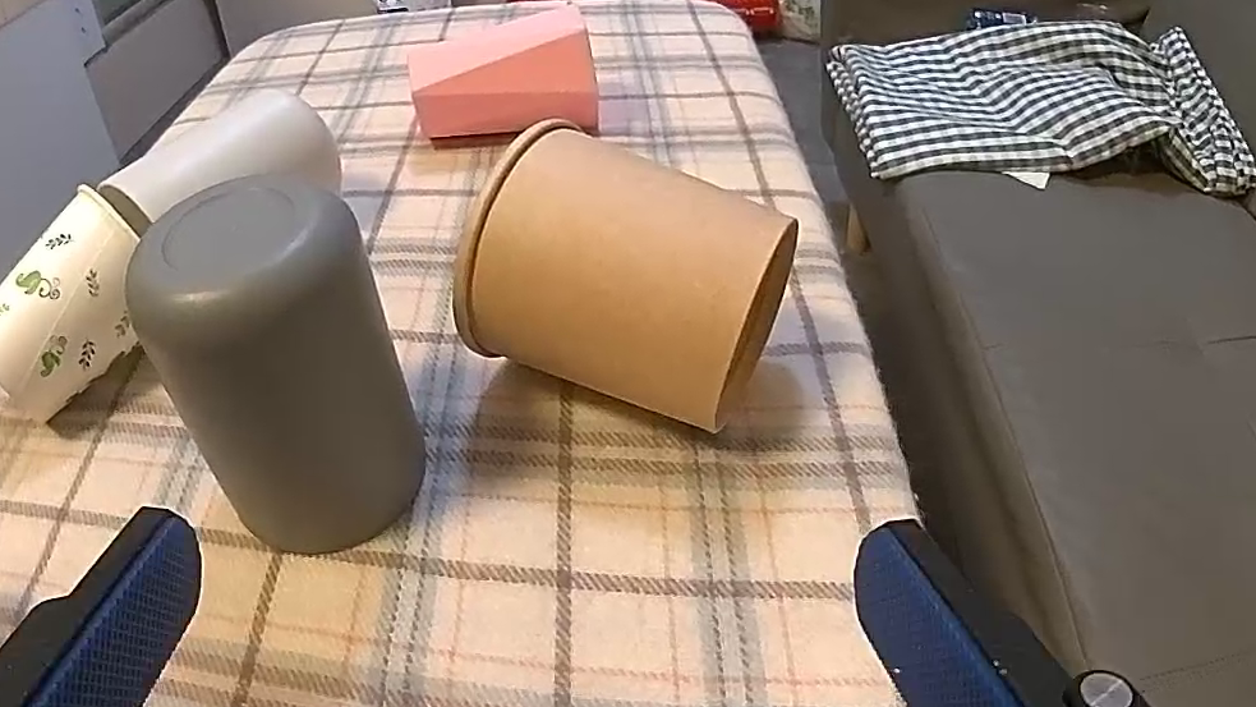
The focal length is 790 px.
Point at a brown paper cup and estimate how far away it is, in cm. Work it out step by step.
Position in the image: (606, 271)
Edges: (575, 383), (666, 169)
Size in the image = √((666 − 575)² + (383 − 169)²) = 233 px
Physical size ≈ 7.3 cm
Distance = focal length × physical size ÷ size in the image = 790 × 7.3 ÷ 233 = 24.8 cm
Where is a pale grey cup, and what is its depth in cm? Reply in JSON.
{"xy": [251, 289], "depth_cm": 18.3}
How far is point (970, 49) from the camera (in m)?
0.85
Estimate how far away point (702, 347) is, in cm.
22.0
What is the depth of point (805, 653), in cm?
19.5
